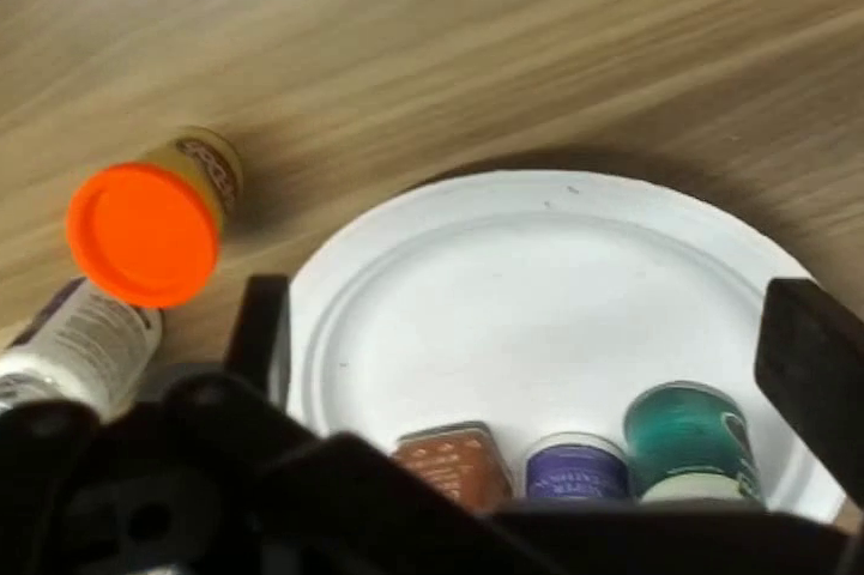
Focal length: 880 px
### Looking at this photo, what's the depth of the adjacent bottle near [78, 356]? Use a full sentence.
The distance between the lens and the adjacent bottle near [78, 356] is 315 mm.

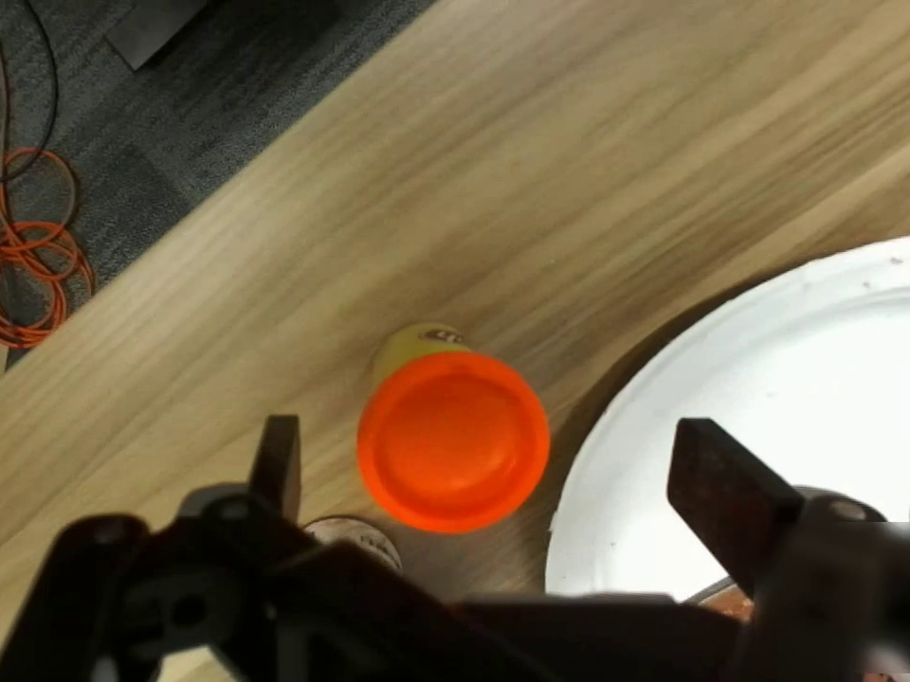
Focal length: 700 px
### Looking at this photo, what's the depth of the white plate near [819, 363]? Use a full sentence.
The distance between the lens and the white plate near [819, 363] is 235 mm.

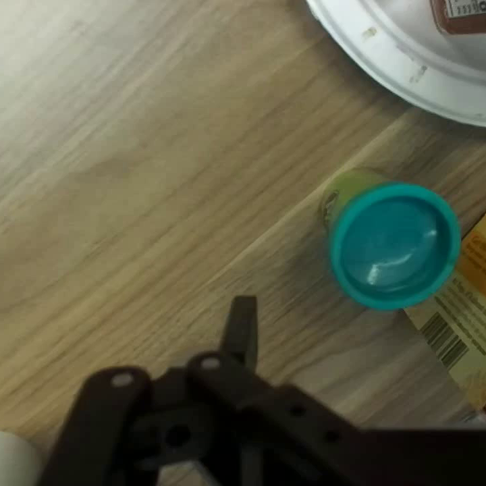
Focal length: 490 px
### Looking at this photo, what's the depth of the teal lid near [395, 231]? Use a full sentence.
The distance between the lens and the teal lid near [395, 231] is 186 mm.

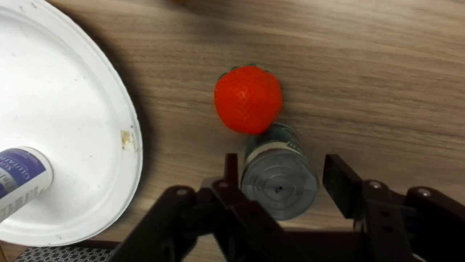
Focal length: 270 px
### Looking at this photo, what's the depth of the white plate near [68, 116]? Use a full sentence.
The distance between the lens and the white plate near [68, 116] is 218 mm.

